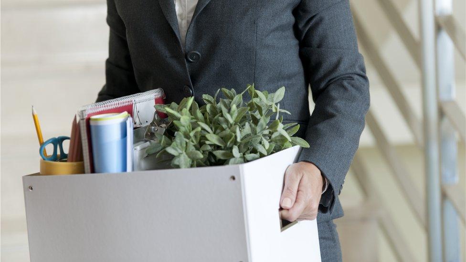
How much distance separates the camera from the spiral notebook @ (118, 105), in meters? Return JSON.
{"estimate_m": 1.20}

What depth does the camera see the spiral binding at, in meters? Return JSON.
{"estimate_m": 1.21}

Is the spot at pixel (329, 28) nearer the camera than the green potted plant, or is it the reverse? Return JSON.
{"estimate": "green potted plant"}

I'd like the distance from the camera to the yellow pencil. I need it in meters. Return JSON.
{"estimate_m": 1.19}

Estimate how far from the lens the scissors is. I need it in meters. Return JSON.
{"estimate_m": 1.19}

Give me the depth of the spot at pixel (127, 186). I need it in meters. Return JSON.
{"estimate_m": 1.11}

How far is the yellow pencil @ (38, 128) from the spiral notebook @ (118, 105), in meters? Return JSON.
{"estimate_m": 0.13}

